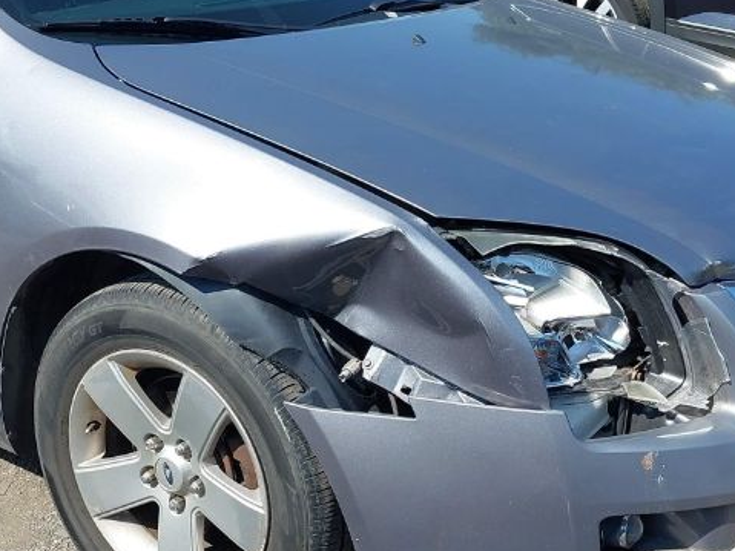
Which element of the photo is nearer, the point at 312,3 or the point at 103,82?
the point at 103,82

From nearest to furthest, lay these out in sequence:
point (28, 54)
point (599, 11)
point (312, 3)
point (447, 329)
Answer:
1. point (447, 329)
2. point (28, 54)
3. point (312, 3)
4. point (599, 11)

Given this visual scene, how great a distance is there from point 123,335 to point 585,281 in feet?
3.02

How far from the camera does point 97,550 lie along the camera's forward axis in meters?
3.02

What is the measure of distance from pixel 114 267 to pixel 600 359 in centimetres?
104

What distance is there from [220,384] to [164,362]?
167 mm

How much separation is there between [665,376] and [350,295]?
60cm

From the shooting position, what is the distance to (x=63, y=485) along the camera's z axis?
3.04m

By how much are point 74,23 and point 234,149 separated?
0.68m

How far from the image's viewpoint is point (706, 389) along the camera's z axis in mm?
2538

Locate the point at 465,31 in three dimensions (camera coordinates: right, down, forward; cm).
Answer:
(25, -61, 351)

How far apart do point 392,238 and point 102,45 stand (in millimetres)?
930

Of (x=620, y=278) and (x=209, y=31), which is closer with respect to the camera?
(x=620, y=278)

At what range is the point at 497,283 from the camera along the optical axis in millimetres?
2568

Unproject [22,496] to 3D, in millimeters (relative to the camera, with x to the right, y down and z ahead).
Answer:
(-877, 561, 3511)

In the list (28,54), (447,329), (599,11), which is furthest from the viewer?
(599,11)

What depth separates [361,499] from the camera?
2.49 metres

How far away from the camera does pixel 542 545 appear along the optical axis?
2450 mm

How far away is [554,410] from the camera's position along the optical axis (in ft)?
7.90

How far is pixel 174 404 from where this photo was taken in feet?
9.17

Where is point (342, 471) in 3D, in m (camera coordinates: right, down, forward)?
(-0.04, 0.35, 2.49)

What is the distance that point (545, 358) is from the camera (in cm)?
249

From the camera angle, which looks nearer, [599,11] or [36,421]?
[36,421]
